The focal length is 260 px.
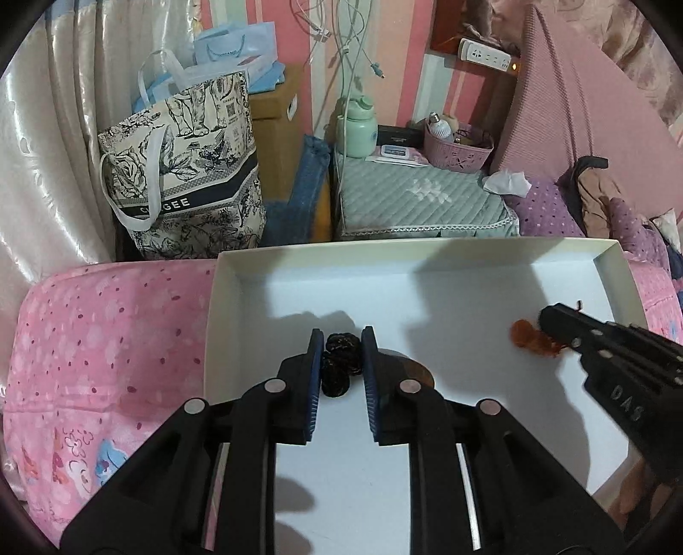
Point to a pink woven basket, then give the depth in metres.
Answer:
(457, 152), 0.609 metres

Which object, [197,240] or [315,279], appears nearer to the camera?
[315,279]

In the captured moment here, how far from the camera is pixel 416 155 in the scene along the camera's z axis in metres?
0.68

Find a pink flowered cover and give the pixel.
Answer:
(107, 342)

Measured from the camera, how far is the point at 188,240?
16.04 inches

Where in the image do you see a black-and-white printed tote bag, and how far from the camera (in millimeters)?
(188,184), 309 millimeters

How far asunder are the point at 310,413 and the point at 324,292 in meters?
0.08

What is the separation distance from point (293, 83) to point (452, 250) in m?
0.52

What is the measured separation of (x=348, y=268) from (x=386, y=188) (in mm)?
524

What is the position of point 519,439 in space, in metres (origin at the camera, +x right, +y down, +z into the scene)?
(0.047, 0.044, 0.047)

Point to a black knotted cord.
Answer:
(340,357)

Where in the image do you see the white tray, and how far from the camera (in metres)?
(470,299), 0.146 metres

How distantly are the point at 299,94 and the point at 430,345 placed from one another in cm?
67.5

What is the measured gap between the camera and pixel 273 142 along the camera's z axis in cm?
43.9

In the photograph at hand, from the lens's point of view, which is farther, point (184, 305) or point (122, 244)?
point (122, 244)

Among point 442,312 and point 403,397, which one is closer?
point 403,397

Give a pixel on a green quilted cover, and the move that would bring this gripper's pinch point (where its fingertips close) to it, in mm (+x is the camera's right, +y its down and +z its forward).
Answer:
(418, 201), offset (184, -202, 463)

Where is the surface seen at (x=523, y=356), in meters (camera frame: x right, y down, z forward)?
(0.113, 0.052, 0.130)

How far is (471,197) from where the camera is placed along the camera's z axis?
0.61 meters

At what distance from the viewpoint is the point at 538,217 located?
527 millimetres

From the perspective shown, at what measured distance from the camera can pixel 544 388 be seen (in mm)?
119

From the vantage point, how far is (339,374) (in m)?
0.11

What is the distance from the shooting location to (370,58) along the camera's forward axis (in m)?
0.49
